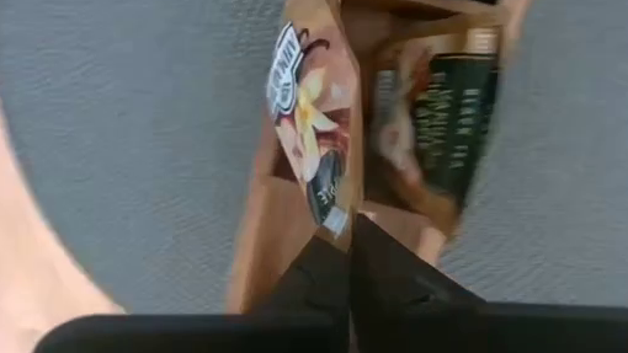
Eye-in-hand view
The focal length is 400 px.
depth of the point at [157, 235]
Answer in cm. ~22.4 centimetres
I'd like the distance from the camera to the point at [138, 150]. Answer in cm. ~21.2 centimetres
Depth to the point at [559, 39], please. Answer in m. ~0.176 metres
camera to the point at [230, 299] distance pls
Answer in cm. ~17.3 centimetres
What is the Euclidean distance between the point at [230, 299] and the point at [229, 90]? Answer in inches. ~3.9 inches
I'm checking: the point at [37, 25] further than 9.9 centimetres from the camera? yes
